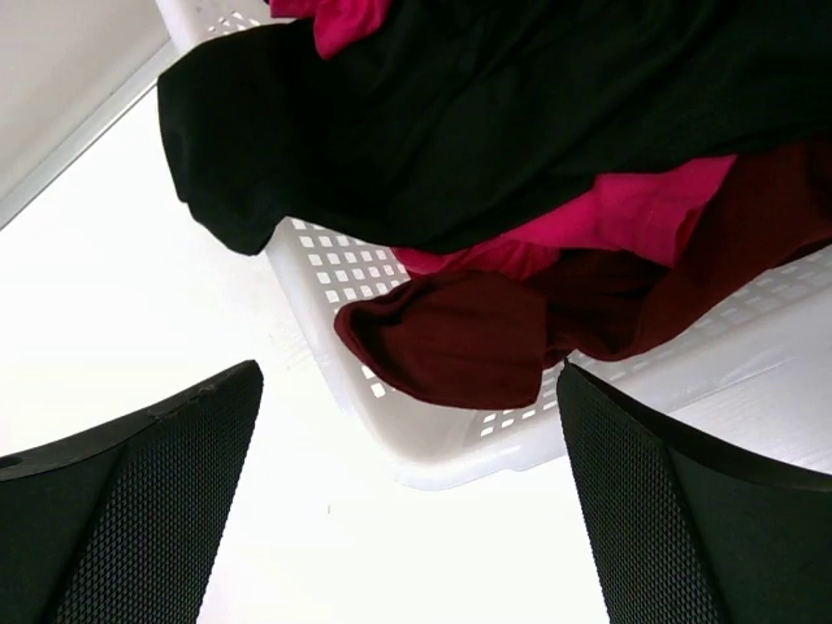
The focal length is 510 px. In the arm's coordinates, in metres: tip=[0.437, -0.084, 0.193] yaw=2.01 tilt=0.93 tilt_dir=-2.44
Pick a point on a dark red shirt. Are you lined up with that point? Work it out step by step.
Dark red shirt: pixel (475, 338)
Where the gripper would land, going straight down: (478, 353)
Error right in the picture: about -0.001 m
Error up in the picture: about 0.006 m
Picture right, in the arm's axes = (cos(yaw), sin(yaw)) = (cos(2.01), sin(2.01)) = (-0.425, 0.905)
Picture up, in the arm's axes = (-sin(yaw), cos(yaw)) = (-0.905, -0.425)
Move = error right * picture right + error up * picture up = -0.001 * (-0.425, 0.905) + 0.006 * (-0.905, -0.425) = (-0.005, -0.003) m
Target = tip + move = (0.437, -0.084) + (-0.005, -0.003) = (0.432, -0.087) m
Length of the move = sqrt((-0.005)^2 + (-0.003)^2) = 0.006 m
Lined up (within 0.02 m)? 0.006 < 0.02, so yes
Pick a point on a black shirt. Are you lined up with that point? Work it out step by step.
Black shirt: pixel (494, 118)
Where the gripper would land, going straight down: (478, 353)
Error right in the picture: about 0.000 m
Error up in the picture: about 0.116 m
Picture right, in the arm's axes = (cos(yaw), sin(yaw)) = (cos(2.01), sin(2.01)) = (-0.425, 0.905)
Picture up, in the arm's axes = (-sin(yaw), cos(yaw)) = (-0.905, -0.425)
Move = error right * picture right + error up * picture up = 0.000 * (-0.425, 0.905) + 0.116 * (-0.905, -0.425) = (-0.105, -0.049) m
Target = tip + move = (0.437, -0.084) + (-0.105, -0.049) = (0.332, -0.133) m
Length of the move = sqrt((-0.105)^2 + (-0.049)^2) = 0.116 m
Lined up (within 0.02 m)? 0.116 >= 0.02, so no
